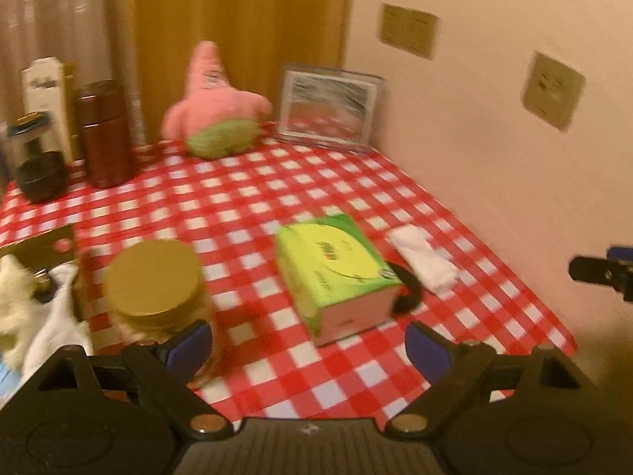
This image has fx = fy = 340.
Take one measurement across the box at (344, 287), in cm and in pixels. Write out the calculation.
Real size ≈ 14.8 cm
Edges: (314, 219), (364, 331)
Size in the image = √((364 - 314)² + (331 - 219)²) = 123 px
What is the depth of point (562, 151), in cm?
37.2
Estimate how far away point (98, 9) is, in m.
0.979
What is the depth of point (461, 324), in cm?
41.6
